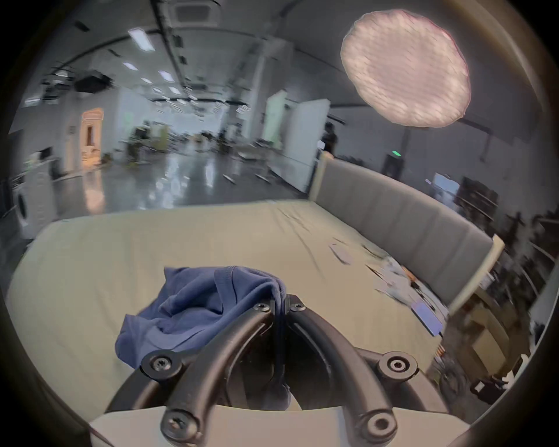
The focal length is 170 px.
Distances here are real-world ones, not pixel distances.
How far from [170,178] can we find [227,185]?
1.292m

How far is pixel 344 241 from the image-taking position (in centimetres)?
77.0

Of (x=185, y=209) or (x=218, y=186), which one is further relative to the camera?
(x=218, y=186)

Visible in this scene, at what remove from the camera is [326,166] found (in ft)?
3.453

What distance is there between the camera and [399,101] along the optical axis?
2.236 ft

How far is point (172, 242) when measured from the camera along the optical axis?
1.754 feet

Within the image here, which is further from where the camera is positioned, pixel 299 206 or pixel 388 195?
pixel 299 206

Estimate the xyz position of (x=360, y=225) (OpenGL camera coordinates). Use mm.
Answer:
(449, -5, -858)

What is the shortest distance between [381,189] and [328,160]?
443 millimetres

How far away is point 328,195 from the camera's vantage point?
106.0 centimetres

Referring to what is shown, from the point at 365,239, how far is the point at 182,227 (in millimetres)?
906

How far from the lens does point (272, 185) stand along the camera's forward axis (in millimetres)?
3247

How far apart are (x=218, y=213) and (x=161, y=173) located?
11.658ft

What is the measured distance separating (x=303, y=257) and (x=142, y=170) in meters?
4.736

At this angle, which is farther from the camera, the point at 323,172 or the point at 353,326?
the point at 323,172

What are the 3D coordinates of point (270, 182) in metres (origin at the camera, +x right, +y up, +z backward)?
(-0.198, 0.866, -3.400)

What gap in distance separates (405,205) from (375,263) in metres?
0.303

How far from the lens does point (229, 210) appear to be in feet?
2.829

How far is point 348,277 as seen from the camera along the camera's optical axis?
1.799 ft

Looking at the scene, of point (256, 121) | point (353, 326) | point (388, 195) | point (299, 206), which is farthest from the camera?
point (256, 121)

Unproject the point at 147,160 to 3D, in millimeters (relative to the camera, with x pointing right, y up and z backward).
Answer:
(-4340, 2107, -4056)

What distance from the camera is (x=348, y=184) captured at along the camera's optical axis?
90.7 cm

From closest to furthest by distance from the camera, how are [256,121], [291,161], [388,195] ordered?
[388,195]
[291,161]
[256,121]
